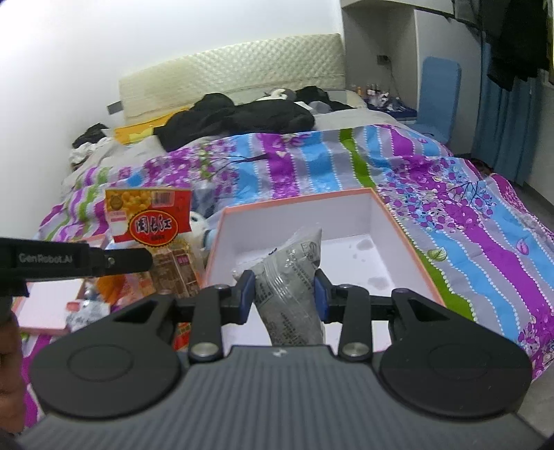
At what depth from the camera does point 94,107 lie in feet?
5.59

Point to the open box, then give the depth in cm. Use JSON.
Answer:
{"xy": [353, 254], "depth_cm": 51.4}

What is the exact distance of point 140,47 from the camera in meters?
1.52

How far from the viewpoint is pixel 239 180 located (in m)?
0.75

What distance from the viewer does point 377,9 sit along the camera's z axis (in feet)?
4.61

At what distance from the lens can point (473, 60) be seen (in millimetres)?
1360

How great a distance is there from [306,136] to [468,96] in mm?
1821

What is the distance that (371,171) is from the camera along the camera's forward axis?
75.4 cm

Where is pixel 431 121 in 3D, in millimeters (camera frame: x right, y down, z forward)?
(1044, -649, 1487)

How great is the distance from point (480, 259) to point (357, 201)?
1.003 feet

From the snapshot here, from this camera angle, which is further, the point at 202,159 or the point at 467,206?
the point at 202,159

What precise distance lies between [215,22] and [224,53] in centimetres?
29.2

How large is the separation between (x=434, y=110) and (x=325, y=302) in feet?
6.00

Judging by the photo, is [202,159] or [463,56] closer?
[202,159]

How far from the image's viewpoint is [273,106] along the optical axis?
40.70 inches

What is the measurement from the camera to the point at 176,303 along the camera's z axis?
86 mm

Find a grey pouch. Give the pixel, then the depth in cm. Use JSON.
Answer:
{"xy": [294, 270], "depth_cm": 13.0}

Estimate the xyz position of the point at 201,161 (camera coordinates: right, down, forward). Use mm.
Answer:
(-245, -163, 750)

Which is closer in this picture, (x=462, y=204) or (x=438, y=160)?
(x=462, y=204)
